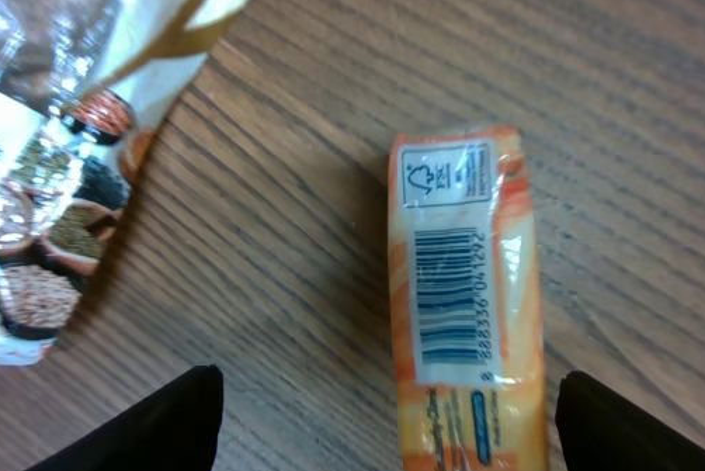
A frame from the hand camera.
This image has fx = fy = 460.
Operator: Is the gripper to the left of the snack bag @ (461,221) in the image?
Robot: yes
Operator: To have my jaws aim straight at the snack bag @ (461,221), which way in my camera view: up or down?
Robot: up
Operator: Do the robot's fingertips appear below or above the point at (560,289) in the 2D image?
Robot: below
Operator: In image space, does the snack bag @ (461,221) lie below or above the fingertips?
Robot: above
